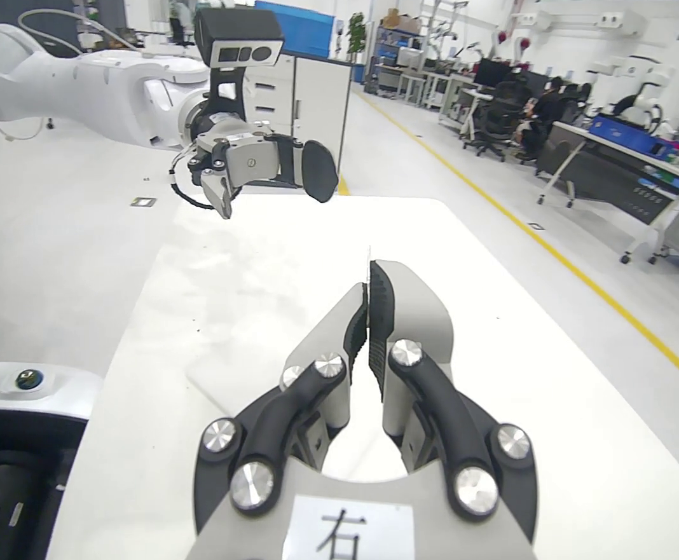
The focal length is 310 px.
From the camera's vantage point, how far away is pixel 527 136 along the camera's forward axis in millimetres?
4702

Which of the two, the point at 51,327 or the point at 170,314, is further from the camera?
the point at 51,327

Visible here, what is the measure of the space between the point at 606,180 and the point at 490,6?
17.582ft

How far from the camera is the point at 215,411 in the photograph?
0.969ft

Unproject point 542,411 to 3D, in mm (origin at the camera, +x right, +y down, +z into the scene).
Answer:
(230, 148, 322)

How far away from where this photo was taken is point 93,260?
1.690 m

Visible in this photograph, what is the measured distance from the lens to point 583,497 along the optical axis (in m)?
0.254

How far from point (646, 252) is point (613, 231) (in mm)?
394

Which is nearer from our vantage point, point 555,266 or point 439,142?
point 555,266

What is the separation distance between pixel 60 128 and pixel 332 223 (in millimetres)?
4655

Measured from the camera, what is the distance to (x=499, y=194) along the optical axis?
3211 millimetres

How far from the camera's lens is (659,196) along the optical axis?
2.149m

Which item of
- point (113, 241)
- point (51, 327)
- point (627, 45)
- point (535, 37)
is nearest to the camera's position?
point (51, 327)

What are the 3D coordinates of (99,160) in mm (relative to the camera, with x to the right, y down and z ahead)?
(-2287, -1144, 2783)

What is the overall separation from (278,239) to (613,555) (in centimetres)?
58.0

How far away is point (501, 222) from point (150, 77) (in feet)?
9.287

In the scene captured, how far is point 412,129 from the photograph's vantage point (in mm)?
5024

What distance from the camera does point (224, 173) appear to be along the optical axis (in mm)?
284

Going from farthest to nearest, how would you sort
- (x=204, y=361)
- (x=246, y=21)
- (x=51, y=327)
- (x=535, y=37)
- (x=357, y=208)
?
(x=535, y=37)
(x=51, y=327)
(x=357, y=208)
(x=204, y=361)
(x=246, y=21)

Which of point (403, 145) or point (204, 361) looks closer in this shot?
point (204, 361)

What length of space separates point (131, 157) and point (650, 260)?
15.944 ft

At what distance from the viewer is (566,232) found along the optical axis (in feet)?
8.450

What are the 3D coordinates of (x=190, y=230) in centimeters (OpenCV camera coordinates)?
(-27.3, -9.5, 55.7)
